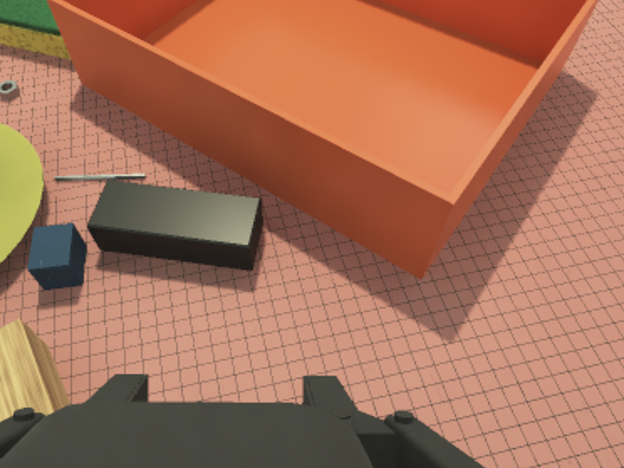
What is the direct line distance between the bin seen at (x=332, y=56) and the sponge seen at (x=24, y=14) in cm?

roughly 22.6 cm

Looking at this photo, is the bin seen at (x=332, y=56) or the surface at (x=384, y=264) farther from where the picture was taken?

the bin seen at (x=332, y=56)

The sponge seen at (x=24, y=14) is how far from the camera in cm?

roughly 36.0 cm

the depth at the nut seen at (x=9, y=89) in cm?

roughly 34.5 cm

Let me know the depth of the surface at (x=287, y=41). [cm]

roughly 38.7 cm

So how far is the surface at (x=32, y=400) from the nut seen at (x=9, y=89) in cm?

roughly 23.9 cm

